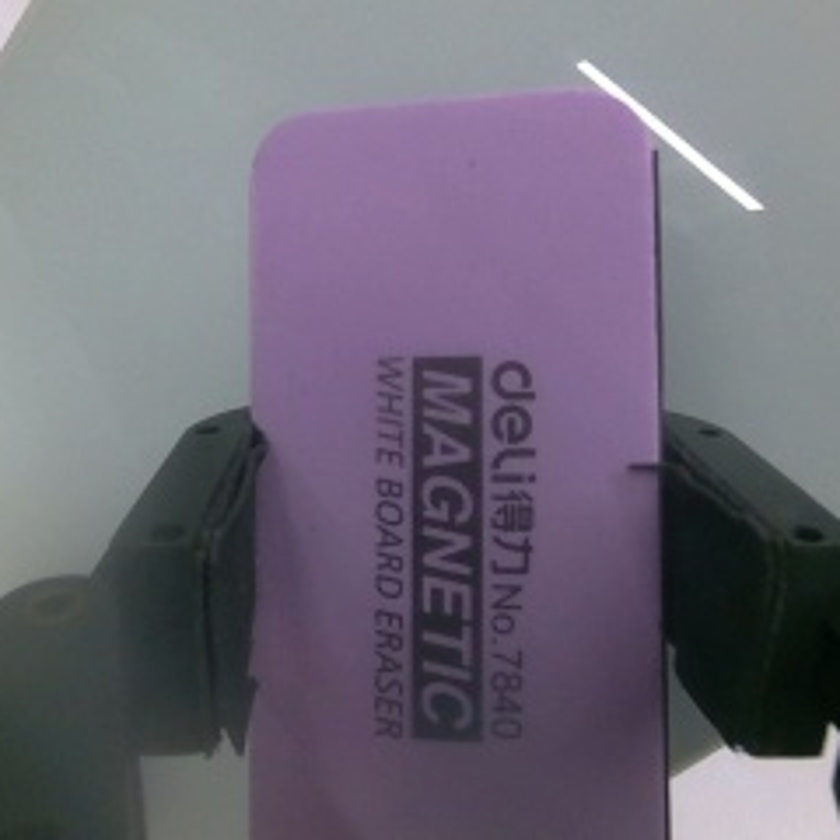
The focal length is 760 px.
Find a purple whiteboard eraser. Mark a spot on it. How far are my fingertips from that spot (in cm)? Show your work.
Where the fingertips would meet: pixel (439, 478), depth ≈ 11.2 cm
Purple whiteboard eraser: pixel (460, 670), depth ≈ 7.8 cm
Forward = object depth - fingertip depth = 7.8 - 11.2 = -3.4 cm
Right of the fingertips ≈ -0.1 cm
Down from the fingertips ≈ 1.7 cm
Distance = √(forward² + right² + down²) = √((-3.4)² + (-0.1)² + 1.7²) = 3.8 cm
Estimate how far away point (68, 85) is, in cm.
17.9
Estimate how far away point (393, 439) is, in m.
0.082
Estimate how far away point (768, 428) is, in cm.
10.7
